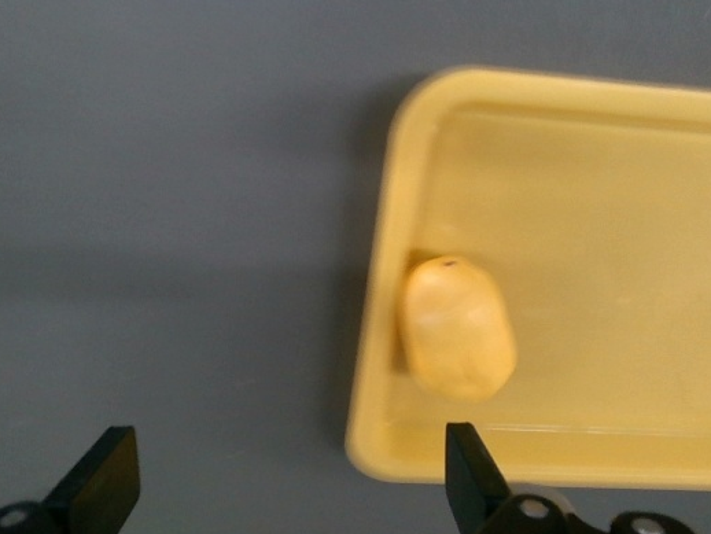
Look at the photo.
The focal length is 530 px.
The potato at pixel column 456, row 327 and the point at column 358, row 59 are 146 millimeters apart.
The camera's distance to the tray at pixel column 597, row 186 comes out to 304 millimeters.
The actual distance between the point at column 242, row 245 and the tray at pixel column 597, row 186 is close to 203 millimeters.
